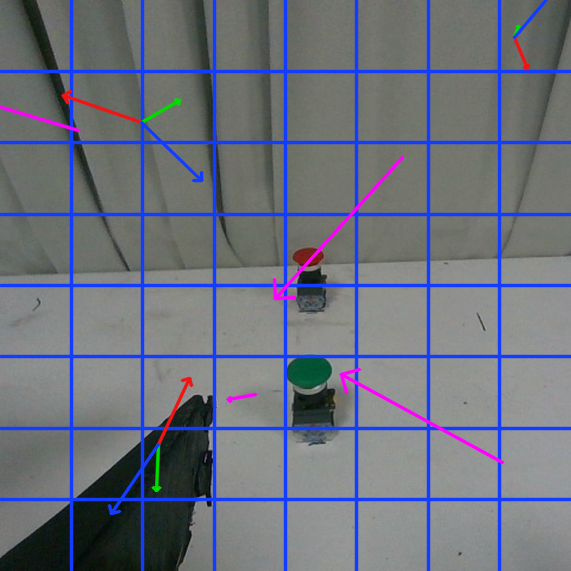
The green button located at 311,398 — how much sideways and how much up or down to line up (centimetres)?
left 3.8 cm, then down 20.6 cm
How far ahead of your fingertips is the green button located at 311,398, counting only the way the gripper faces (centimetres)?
22.1 cm
